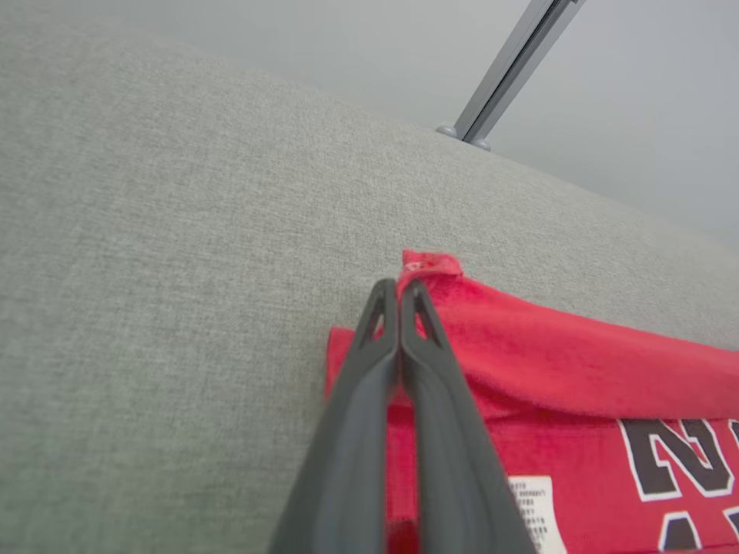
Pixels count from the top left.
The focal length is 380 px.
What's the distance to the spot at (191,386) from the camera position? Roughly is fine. Approximately 12 cm.
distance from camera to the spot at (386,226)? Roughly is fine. Approximately 20 cm.
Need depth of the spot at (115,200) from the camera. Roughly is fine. Approximately 16 cm.
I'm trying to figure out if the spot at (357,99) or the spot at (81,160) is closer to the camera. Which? The spot at (81,160).
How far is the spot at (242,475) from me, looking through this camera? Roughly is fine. Approximately 11 cm.
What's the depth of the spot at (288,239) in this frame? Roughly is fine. Approximately 18 cm.
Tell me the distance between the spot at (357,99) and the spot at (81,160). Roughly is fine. Approximately 48 cm.
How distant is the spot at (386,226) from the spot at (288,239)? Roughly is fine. Approximately 6 cm.
